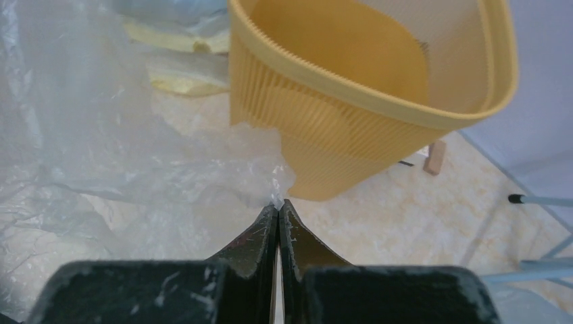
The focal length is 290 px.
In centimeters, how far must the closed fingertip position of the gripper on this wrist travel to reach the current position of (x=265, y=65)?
10.6

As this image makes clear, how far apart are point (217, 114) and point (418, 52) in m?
0.32

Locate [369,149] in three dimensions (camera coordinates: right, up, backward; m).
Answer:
(0.076, 0.013, -0.267)

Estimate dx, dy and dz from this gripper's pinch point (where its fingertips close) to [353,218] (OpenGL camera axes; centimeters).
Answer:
(11.3, -6.9, -33.2)

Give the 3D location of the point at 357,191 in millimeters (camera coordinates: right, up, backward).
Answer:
(122, -47, -503)

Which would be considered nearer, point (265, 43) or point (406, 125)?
point (265, 43)

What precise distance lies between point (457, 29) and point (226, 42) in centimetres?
30.4

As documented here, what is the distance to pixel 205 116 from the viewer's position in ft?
1.60

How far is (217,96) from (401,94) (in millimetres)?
299

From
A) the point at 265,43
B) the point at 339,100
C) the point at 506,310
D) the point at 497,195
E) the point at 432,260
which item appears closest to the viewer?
the point at 265,43

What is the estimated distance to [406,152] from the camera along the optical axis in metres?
0.27

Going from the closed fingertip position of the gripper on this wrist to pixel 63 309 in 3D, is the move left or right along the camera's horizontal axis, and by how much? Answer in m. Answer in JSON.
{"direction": "left", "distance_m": 0.019}

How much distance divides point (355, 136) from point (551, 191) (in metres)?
0.60

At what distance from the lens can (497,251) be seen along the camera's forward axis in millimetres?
525

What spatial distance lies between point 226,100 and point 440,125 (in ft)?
1.25

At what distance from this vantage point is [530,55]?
0.48 metres

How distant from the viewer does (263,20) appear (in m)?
0.36

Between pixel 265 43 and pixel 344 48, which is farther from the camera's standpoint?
pixel 344 48

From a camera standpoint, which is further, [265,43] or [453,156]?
[453,156]

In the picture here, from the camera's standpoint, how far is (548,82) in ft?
1.60

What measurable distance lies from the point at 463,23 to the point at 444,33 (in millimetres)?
27

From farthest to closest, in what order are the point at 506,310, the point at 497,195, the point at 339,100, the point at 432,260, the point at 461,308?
the point at 497,195 → the point at 432,260 → the point at 506,310 → the point at 339,100 → the point at 461,308

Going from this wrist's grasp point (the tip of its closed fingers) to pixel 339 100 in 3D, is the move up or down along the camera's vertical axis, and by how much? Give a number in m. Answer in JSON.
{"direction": "up", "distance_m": 0.065}

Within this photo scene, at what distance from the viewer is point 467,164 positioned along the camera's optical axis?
588mm

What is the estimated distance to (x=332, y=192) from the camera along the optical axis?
0.42 m

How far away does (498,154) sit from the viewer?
61.2 cm

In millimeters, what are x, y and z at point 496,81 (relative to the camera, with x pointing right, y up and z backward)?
(177, 70, -244)
